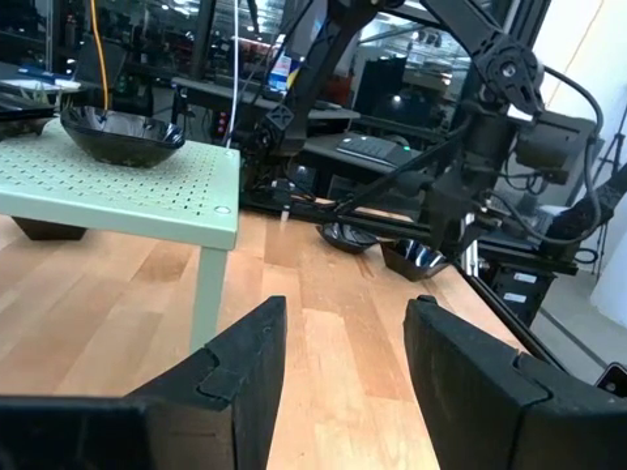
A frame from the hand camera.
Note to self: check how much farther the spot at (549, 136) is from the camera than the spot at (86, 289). About 0.090 m.
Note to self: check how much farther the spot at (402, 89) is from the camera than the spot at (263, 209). About 1.677 m.
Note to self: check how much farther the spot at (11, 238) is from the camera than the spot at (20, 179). About 0.223 m.
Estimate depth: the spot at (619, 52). About 2.469 m.
